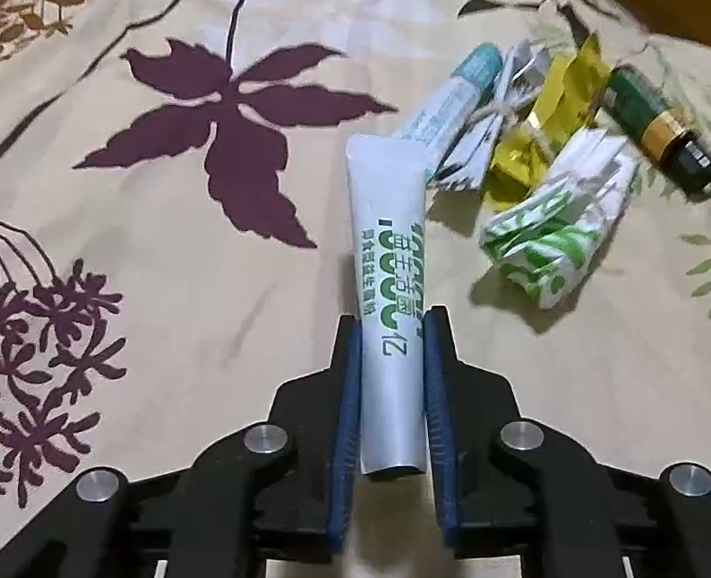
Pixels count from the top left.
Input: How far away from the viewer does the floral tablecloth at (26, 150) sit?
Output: 195 millimeters
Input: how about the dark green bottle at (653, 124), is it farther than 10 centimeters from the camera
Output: Yep
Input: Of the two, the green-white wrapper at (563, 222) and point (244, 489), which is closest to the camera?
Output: Point (244, 489)
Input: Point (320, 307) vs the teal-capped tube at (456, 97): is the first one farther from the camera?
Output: Nope
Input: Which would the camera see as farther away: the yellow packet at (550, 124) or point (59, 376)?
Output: The yellow packet at (550, 124)
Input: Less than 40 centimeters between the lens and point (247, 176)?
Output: Yep
